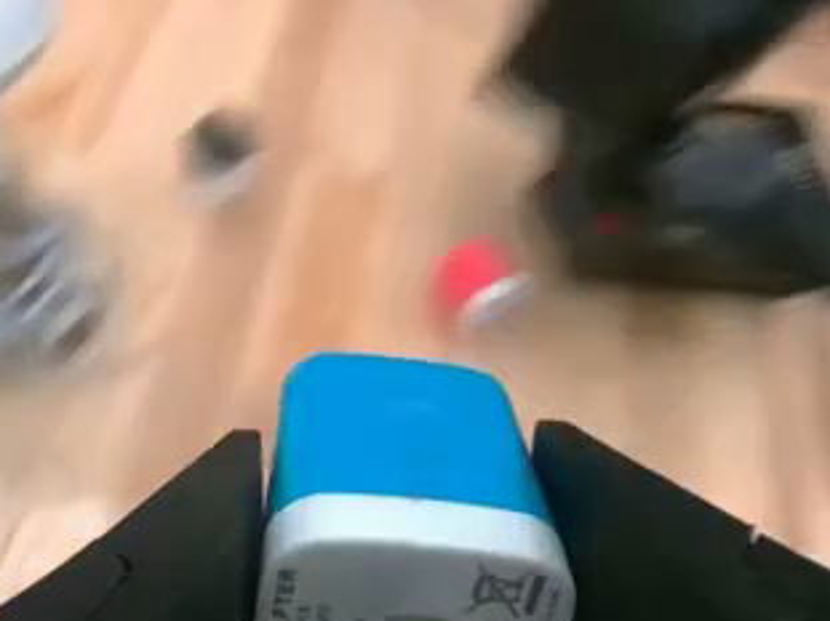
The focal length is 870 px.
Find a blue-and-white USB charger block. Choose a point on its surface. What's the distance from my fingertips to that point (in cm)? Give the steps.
Where the fingertips would meet: pixel (406, 468), depth: about 11.0 cm
Blue-and-white USB charger block: pixel (390, 569), depth: about 8.2 cm
Ahead = object depth - fingertip depth = 8.2 - 11.0 = -2.8 cm
Right of the fingertips: about -0.4 cm
Down from the fingertips: about 0.5 cm
Distance = sqrt(ahead^2 + right^2 + down^2) = sqrt((-2.8)^2 + (-0.4)^2 + 0.5^2) = 2.9 cm
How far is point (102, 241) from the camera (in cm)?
45.4
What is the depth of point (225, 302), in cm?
44.0
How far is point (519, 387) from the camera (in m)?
0.43
